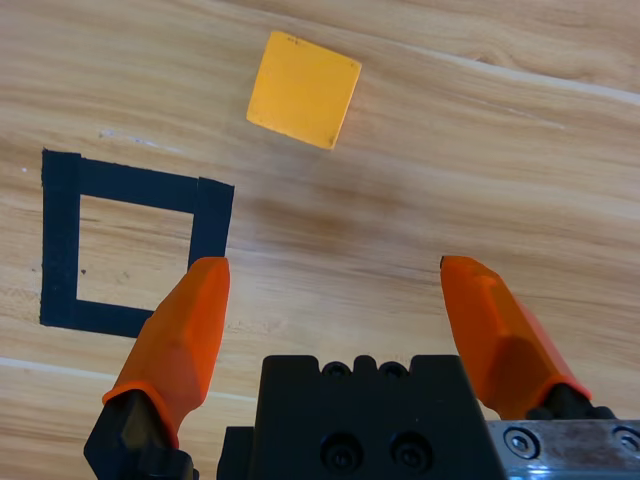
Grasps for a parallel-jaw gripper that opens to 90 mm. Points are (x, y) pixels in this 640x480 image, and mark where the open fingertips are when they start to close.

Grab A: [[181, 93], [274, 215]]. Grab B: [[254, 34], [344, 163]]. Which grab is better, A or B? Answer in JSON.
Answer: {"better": "B", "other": "misses"}

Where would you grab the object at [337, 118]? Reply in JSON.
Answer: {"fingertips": [[242, 77], [363, 120]]}

